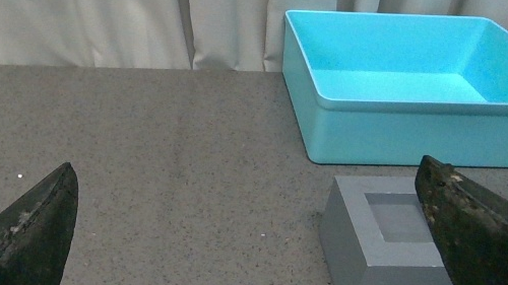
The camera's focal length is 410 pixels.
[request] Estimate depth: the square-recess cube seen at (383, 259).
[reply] 29.4 cm
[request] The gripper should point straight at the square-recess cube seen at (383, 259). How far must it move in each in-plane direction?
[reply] right by 12.1 cm, down by 18.2 cm
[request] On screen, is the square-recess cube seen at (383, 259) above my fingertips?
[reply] no
